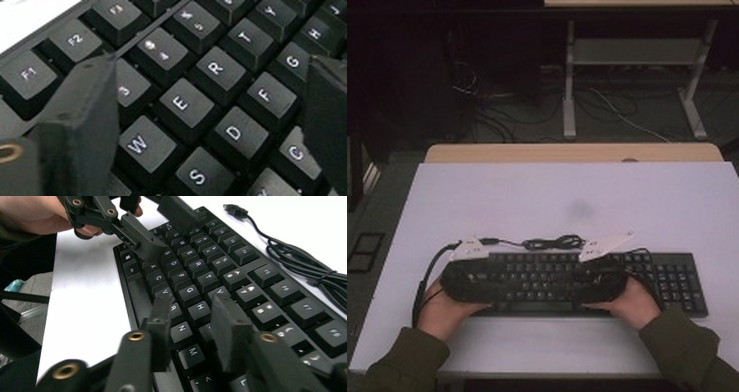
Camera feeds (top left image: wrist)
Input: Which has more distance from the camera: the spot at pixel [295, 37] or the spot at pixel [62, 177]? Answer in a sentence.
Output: Looking at the spot at pixel [62, 177] and the spot at pixel [295, 37], the one further back is the spot at pixel [295, 37].
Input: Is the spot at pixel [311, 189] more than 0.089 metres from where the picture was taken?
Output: Yes
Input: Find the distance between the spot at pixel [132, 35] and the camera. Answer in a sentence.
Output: From the viewpoint of this photo, the spot at pixel [132, 35] is 0.135 metres away.
